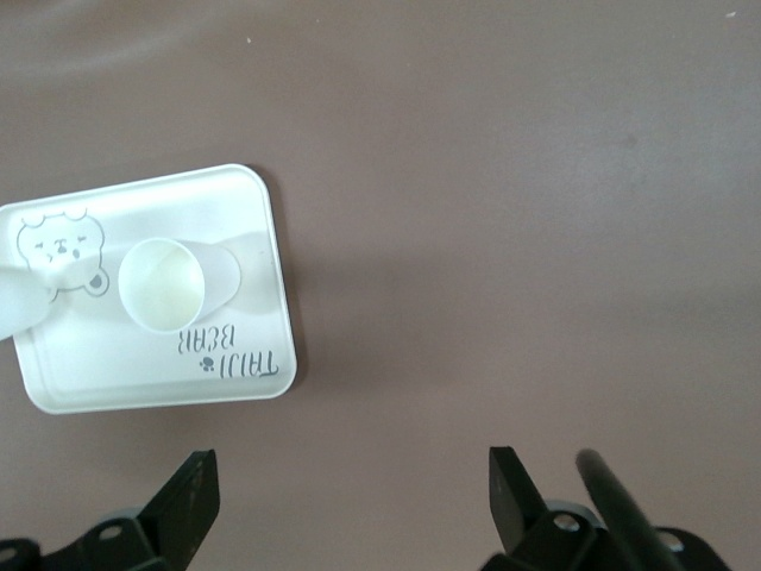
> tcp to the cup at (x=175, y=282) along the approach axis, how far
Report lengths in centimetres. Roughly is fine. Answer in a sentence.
Along where the gripper points, the separation between its tips and the cup at (x=175, y=282) is 27 cm.
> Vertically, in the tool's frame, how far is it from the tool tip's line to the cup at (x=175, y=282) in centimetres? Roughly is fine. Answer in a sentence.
In gripper coordinates, the vertical delta from the gripper's pointing axis to the cup at (x=175, y=282) is 3 cm up.
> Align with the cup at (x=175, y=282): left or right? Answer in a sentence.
To line up with the cup at (x=175, y=282), the gripper must shift left.
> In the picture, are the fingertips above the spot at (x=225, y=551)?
Yes.
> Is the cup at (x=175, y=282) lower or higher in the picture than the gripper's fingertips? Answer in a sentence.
In the picture, the cup at (x=175, y=282) appears higher than the gripper's fingertips.
